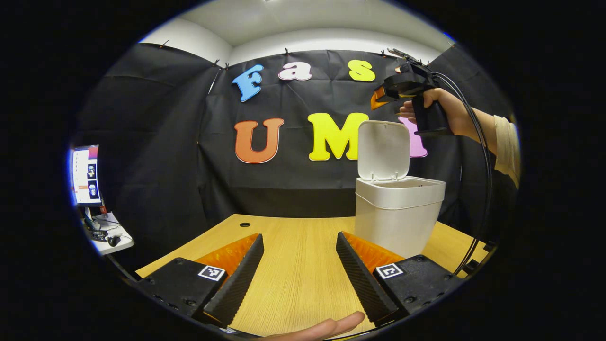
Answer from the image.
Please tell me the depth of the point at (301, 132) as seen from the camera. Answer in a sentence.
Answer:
From the lens, the point at (301, 132) is about 77.7 cm away.
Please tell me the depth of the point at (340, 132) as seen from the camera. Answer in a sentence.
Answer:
From the lens, the point at (340, 132) is about 75.4 cm away.
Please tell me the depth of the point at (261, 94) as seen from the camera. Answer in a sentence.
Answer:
From the lens, the point at (261, 94) is about 78.8 cm away.
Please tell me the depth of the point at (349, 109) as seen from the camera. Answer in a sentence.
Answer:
From the lens, the point at (349, 109) is about 75.3 cm away.
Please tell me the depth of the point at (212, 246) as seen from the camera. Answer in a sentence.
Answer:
From the lens, the point at (212, 246) is about 40.2 cm away.
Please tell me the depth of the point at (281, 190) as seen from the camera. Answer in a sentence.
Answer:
From the lens, the point at (281, 190) is about 75.5 cm away.
